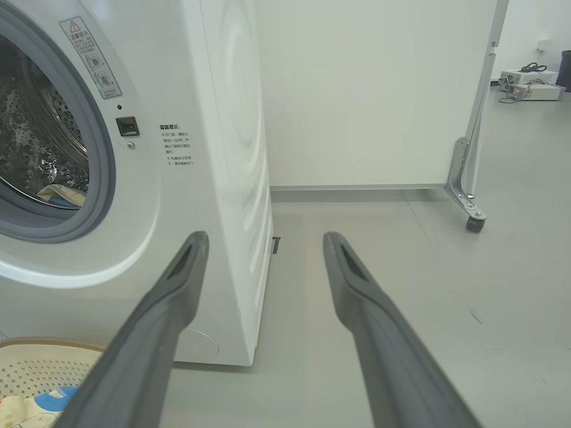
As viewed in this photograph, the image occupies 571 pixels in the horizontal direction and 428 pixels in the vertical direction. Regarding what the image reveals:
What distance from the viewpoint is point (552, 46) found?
3.112 meters

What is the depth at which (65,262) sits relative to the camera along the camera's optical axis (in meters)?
0.411

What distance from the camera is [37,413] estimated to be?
0.415 meters

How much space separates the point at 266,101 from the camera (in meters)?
0.906

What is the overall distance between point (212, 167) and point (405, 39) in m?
0.756

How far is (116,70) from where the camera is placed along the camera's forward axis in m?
0.281

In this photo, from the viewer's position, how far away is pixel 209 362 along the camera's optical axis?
1.652ft

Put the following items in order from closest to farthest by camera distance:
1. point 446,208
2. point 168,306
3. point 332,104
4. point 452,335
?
1. point 168,306
2. point 452,335
3. point 332,104
4. point 446,208

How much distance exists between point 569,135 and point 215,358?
2.146 metres

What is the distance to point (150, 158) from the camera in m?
0.323

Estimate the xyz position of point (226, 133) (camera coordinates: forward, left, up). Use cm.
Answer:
(37.3, 7.7, 10.2)

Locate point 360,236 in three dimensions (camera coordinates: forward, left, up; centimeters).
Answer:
(92.1, -22.1, -6.9)

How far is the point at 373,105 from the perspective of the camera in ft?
2.970

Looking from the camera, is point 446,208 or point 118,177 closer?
point 118,177

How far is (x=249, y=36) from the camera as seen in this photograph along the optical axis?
522 mm

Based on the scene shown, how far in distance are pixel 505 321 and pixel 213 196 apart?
0.651 metres

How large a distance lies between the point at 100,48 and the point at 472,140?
1.000 m

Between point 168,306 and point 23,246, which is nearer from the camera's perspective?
point 168,306

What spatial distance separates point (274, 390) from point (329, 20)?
2.892 ft

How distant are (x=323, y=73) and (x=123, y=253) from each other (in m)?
0.734

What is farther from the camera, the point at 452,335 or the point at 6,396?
the point at 452,335

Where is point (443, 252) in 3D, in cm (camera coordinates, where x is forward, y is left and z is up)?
(83.3, -42.0, -10.5)

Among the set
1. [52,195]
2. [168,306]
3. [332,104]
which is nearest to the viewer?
[168,306]
